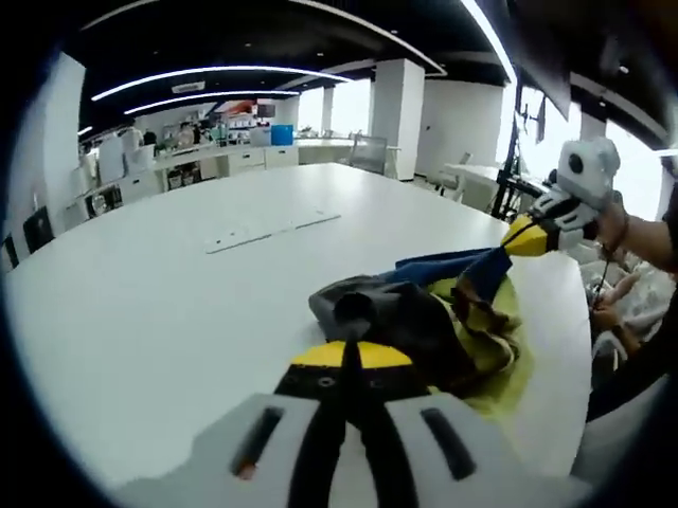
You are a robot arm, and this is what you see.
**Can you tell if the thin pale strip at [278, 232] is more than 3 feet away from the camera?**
no

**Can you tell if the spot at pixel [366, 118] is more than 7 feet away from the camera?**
yes

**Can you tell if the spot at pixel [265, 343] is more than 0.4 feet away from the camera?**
yes

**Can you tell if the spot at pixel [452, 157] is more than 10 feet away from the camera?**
yes

